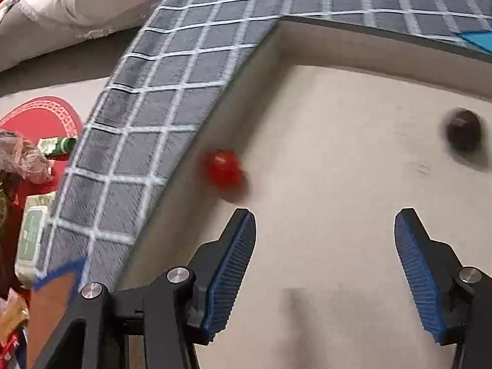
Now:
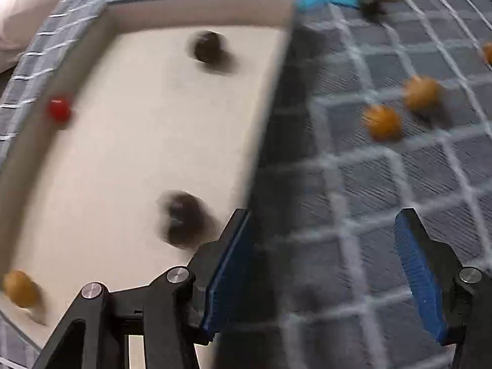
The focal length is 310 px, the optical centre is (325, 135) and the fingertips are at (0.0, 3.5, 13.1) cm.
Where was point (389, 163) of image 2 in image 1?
out of view
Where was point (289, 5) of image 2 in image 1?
out of view
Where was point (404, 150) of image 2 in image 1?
out of view
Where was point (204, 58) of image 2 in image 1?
[455, 141]
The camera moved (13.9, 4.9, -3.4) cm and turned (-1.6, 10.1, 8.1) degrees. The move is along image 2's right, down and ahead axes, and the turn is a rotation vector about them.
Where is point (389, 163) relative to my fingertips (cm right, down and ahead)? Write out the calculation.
Match in image 1: out of view, so can't triangulate
Depth: about 18.5 cm
Right of the camera = (x - centre x) * depth / focal length = (389 - 325) * 18.5 / 310 = 3.8 cm
Down from the camera = (y - centre y) * depth / focal length = (163 - 135) * 18.5 / 310 = 1.7 cm
Offset = (right, down, depth) - fingertips = (3.8, 1.7, 18.5) - (0.0, 3.5, 13.1) = (3.8, -1.8, 5.4) cm
Is that point where the fingertips would close? no
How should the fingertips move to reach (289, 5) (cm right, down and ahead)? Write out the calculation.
Match in image 1: out of view, so can't triangulate
Depth: about 23.8 cm
Right of the camera: about -3.0 cm
Down from the camera: about -10.7 cm
Offset = (right, down, depth) - fingertips = (-3.0, -10.7, 23.8) - (0.0, 3.5, 13.1) = (-3.0, -14.2, 10.7) cm
Is that point where the fingertips would close? no
